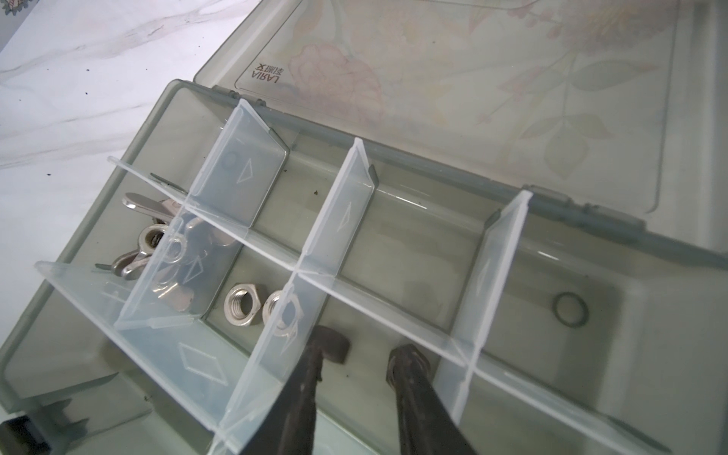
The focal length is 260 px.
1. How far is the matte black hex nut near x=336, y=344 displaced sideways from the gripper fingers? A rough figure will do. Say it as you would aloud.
Left by one centimetre.
